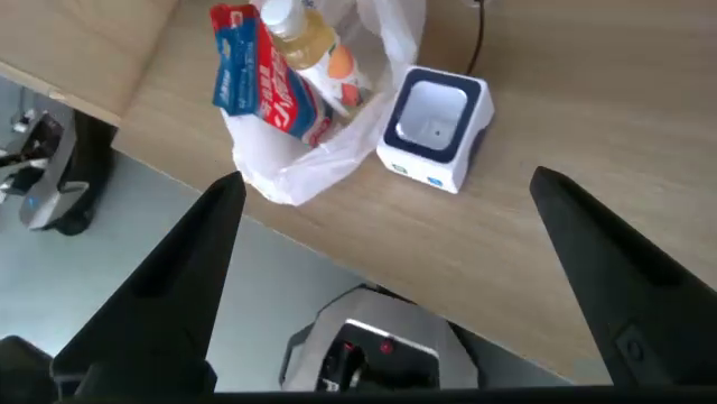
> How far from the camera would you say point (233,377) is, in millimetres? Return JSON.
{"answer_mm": 1290}
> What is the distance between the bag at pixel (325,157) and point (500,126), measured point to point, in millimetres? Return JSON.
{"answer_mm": 204}
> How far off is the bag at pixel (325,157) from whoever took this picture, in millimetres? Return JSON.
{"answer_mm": 417}
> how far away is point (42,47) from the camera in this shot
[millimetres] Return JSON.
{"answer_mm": 597}
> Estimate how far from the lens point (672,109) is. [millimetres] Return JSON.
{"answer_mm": 360}
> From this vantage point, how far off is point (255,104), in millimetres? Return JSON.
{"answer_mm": 394}
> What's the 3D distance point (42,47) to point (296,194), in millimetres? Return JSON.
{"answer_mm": 519}
